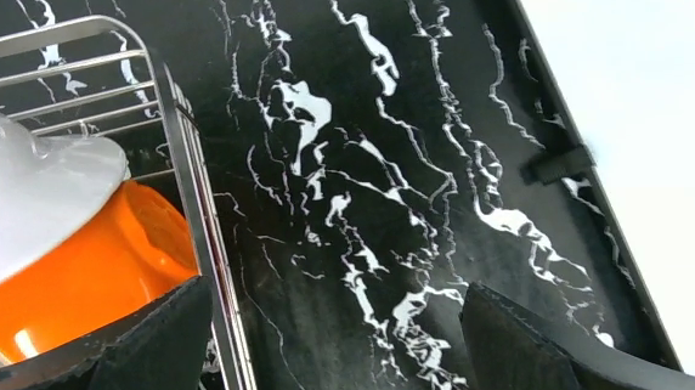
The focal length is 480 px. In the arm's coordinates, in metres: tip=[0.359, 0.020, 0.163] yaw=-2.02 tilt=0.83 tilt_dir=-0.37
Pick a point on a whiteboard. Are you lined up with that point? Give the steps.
Whiteboard: at (626, 80)
Where the gripper would land if lowered vertically: (356, 251)
Error right in the picture ≈ 0.136 m
Error up in the picture ≈ 0.089 m
Picture right, in the arm's axes = (cos(yaw), sin(yaw)) = (cos(-2.02), sin(-2.02)) = (-0.434, -0.901)
Picture up, in the arm's axes = (-sin(yaw), cos(yaw)) = (0.901, -0.434)
Move = error right × picture right + error up × picture up = 0.136 × (-0.434, -0.901) + 0.089 × (0.901, -0.434) = (0.021, -0.161) m
Goal = tip + move = (0.359, 0.020) + (0.021, -0.161) = (0.380, -0.141) m
Distance to move = √(0.021² + (-0.161)²) = 0.162 m
Lined up (within 0.02 m)? 0.162 ≥ 0.02, so no
